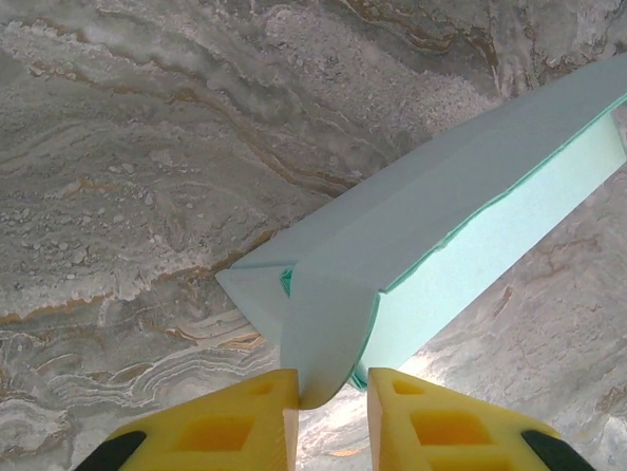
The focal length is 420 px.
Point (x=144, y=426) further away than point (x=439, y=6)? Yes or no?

No.

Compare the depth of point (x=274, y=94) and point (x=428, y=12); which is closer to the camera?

point (x=274, y=94)

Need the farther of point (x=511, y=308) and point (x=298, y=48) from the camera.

point (x=511, y=308)

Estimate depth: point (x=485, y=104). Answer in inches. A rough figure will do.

11

